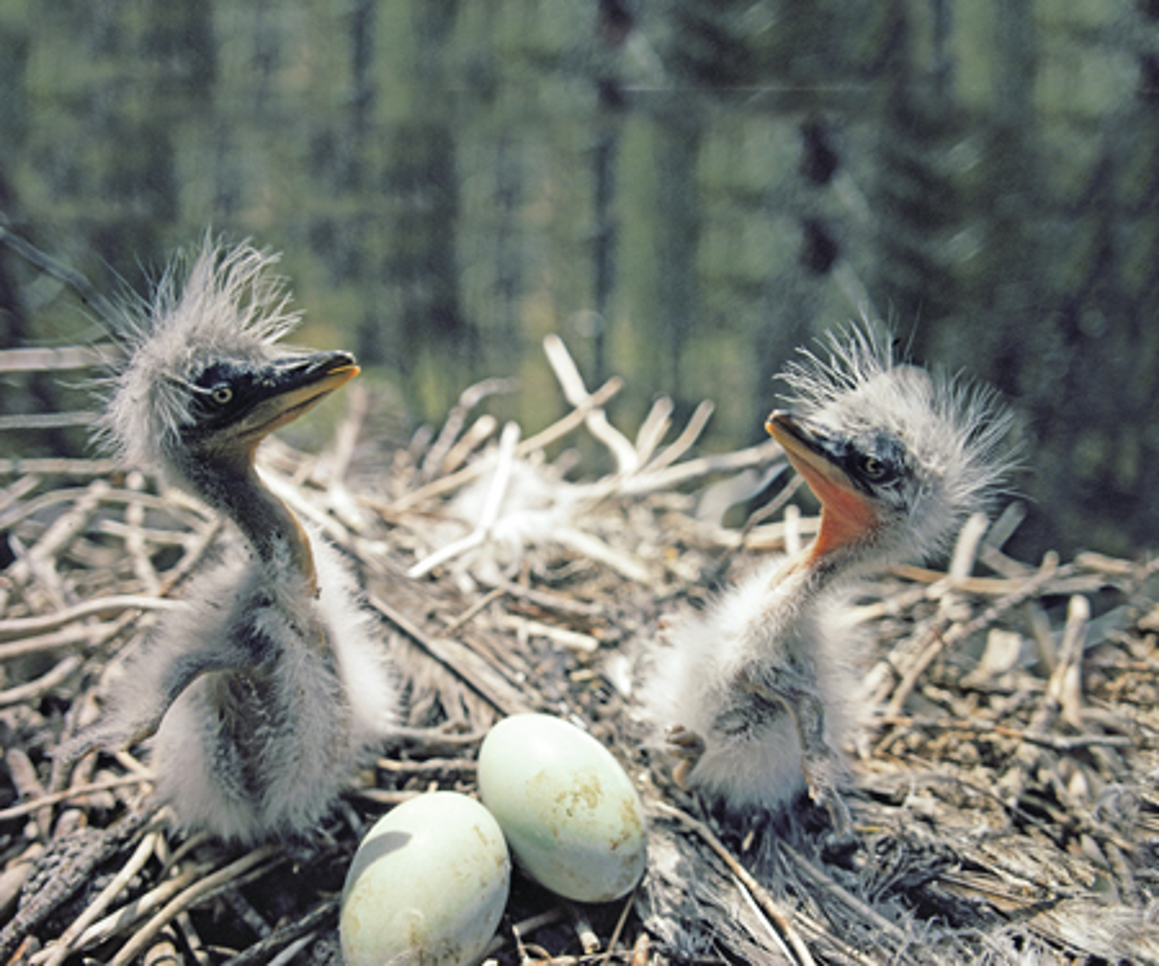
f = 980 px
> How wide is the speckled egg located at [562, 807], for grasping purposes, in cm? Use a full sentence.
To grasp the speckled egg located at [562, 807], the gripper must open about 3.6 centimetres.
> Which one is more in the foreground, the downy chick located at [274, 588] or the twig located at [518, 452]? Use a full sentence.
Of the downy chick located at [274, 588] and the twig located at [518, 452], the lower depth value goes to the downy chick.
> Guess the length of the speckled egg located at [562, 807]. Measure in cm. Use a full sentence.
Along its longest axis, the speckled egg located at [562, 807] measures 5.7 centimetres.
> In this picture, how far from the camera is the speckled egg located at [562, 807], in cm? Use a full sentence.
The speckled egg located at [562, 807] sits 26.4 centimetres from the camera.
